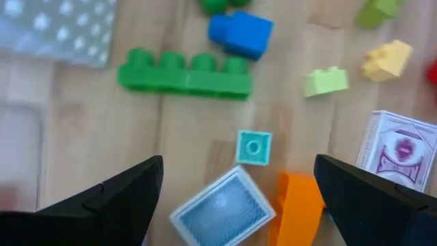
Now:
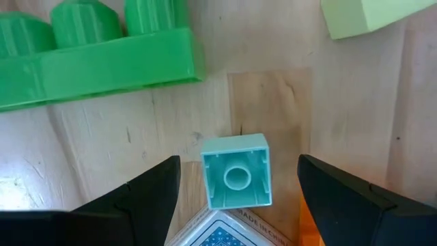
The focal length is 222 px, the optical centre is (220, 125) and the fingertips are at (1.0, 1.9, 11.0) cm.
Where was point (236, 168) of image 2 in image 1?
[253, 144]
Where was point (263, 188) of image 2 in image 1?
[264, 156]
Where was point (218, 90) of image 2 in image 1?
[251, 107]
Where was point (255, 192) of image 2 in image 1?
[259, 158]
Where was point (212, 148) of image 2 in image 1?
[244, 130]
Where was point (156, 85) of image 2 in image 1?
[226, 96]
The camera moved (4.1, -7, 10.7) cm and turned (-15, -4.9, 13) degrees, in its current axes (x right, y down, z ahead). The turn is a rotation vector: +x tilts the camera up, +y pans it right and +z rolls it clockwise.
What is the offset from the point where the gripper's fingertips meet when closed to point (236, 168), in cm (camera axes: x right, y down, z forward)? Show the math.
Same point in image 1: (253, 144)
Lens distortion: small
Corrected for the turn = (253, 144) rotated by (15, 4.9, -13) degrees = (270, 75)
Disparity in y = 75 - 168 = -93 px
Pixels from centre = 75 - 125 = -50 px
Depth = (focal length * move down - pixels from centre * move ahead) / disparity = (222 * (-7) - (-50) * 10.7) / (-93) = (-1554 - (-535)) / (-93) = -1019 / (-93) = 11.0 cm
Right of the camera = (x - centre x) * depth / focal length = (236 - 220) * 11.0 / 222 = 0.8 cm
Down from the camera = (y - centre y) * depth / focal length = (168 - 125) * 11.0 / 222 = 2.1 cm
Offset = (right, down, depth) - fingertips = (0.8, 2.1, 11.0) - (1.0, 1.9, 11.0) = (-0.2, 0.2, 0.0) cm
Between the fingers? yes
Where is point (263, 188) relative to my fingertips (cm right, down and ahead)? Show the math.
Same point in image 1: (264, 156)
Lens distortion: small
Corrected for the turn = (264, 156) rotated by (15, 4.9, -13) degrees = (284, 85)
Disparity in y = 85 - 188 = -103 px
Pixels from centre = 85 - 125 = -40 px
Depth = (focal length * move down - pixels from centre * move ahead) / disparity = (222 * (-7) - (-40) * 10.7) / (-103) = (-1554 - (-428)) / (-103) = -1126 / (-103) = 10.9 cm
Right of the camera = (x - centre x) * depth / focal length = (263 - 220) * 10.9 / 222 = 2.1 cm
Down from the camera = (y - centre y) * depth / focal length = (188 - 125) * 10.9 / 222 = 3.1 cm
Offset = (right, down, depth) - fingertips = (2.1, 3.1, 10.9) - (1.0, 1.9, 11.0) = (1.1, 1.2, -0.1) cm
Between the fingers? maybe
